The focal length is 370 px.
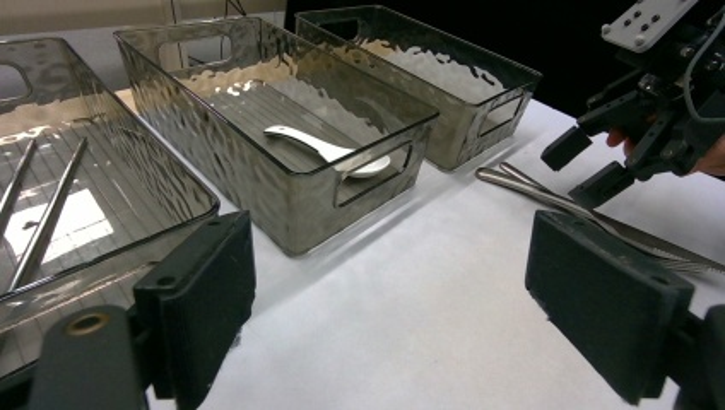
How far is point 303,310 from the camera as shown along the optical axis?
0.776 feet

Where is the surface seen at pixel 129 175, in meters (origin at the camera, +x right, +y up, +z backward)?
(-0.188, 0.025, -0.297)

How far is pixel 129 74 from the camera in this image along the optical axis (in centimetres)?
34.7

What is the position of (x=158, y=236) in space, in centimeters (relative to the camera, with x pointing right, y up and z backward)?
(-9.3, -1.4, -16.7)

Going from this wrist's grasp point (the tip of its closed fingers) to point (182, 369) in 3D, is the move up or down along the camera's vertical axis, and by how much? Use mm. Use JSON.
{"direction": "down", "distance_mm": 22}

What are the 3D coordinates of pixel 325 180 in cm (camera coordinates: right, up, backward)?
(-2.3, 1.6, -23.3)

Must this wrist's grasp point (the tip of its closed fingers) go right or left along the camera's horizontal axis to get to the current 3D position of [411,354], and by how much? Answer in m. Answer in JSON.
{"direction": "right", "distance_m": 0.020}

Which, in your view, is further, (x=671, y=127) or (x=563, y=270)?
(x=671, y=127)

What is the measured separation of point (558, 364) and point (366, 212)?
0.170 meters

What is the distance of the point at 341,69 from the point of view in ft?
1.185

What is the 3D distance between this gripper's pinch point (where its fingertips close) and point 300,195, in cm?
12.3

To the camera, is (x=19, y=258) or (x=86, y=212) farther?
(x=86, y=212)

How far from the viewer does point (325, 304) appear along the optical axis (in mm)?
242

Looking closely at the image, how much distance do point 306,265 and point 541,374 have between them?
0.544 ft

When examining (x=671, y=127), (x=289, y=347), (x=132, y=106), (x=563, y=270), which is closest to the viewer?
(x=563, y=270)

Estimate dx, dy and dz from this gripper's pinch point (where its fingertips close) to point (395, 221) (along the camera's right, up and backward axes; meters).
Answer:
(0.018, -0.006, -0.198)

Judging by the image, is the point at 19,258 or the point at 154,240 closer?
the point at 154,240

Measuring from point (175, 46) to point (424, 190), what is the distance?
11.42 inches

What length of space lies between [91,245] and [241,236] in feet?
0.719

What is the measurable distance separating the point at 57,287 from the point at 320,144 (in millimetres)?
240

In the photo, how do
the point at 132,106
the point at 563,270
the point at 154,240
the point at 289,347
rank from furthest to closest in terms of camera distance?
1. the point at 132,106
2. the point at 289,347
3. the point at 154,240
4. the point at 563,270

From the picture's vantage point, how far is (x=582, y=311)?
0.249ft

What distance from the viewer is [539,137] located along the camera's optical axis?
0.467m

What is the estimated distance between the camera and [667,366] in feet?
0.206

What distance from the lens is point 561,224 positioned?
0.082 m

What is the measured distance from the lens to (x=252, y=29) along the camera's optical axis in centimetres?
41.8
